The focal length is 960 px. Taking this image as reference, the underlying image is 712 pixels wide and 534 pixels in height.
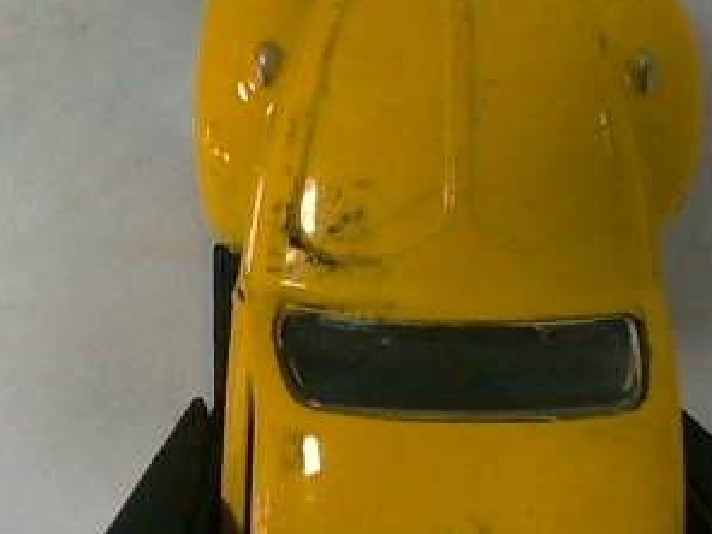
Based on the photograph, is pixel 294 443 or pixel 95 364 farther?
pixel 95 364

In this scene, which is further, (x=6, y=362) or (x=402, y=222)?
(x=6, y=362)

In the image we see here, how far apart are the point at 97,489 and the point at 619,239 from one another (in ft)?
0.23

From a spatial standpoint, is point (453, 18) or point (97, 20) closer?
point (453, 18)

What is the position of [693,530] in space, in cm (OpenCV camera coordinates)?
(2.7, 2.1, 7.9)

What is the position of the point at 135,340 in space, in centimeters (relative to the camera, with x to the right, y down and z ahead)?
(-2.5, 0.8, 11.0)

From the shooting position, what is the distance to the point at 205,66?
0.08 m

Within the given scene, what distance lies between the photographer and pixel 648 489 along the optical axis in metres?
0.07

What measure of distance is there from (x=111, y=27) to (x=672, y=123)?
5.9 centimetres

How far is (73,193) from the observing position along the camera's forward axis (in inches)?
4.17

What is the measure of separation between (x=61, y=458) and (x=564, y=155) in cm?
7.0

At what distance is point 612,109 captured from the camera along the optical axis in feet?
0.26

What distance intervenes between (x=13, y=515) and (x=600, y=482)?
0.07 m

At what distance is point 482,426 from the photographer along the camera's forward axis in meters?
0.07

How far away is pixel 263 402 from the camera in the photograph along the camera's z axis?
0.240ft

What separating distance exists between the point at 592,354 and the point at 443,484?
0.053 feet

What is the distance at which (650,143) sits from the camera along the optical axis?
0.08 m

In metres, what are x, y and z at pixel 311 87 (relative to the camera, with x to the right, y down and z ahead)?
(-0.004, -0.015, 0.078)

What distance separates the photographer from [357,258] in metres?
0.08

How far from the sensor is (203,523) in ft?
0.27

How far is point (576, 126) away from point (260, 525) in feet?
0.13
